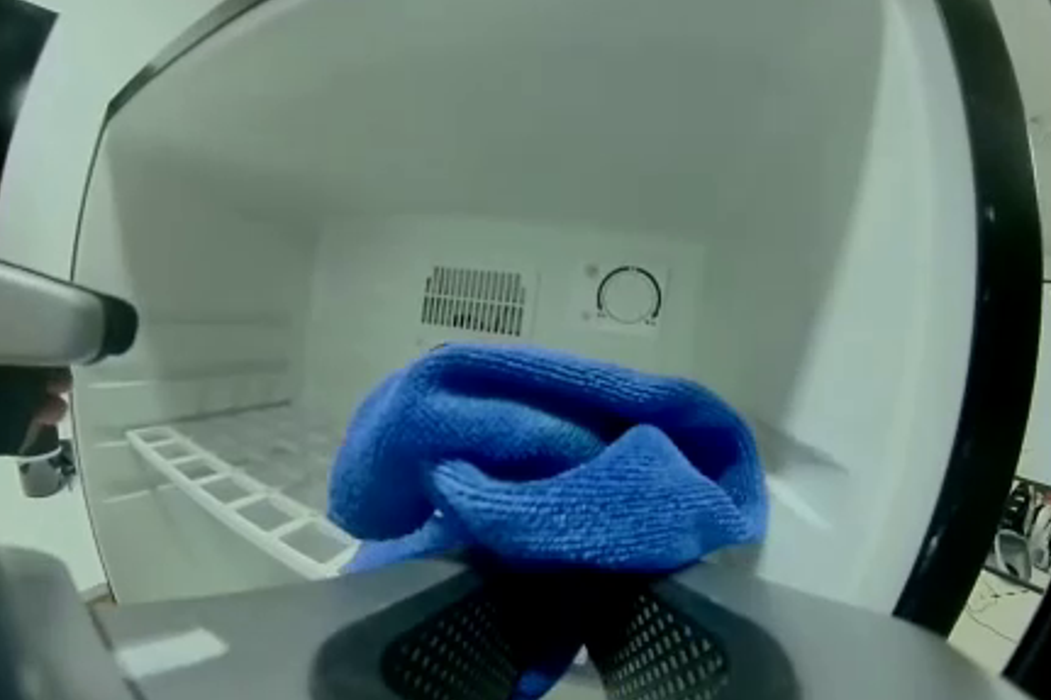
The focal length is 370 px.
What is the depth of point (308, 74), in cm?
10.3
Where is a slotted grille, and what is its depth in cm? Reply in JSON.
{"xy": [476, 301], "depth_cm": 28.0}
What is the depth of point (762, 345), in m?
0.109
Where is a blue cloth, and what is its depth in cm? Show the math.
Location: (547, 462)
Opposite edges: (548, 568), (550, 351)
Size in pixels = √((550 − 548)² + (568 − 351)²) = 217 px
Real size ≈ 4.9 cm
Depth = focal length × real size ÷ size in pixels = 370 × 4.9 ÷ 217 = 8.4 cm
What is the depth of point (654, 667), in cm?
6.9
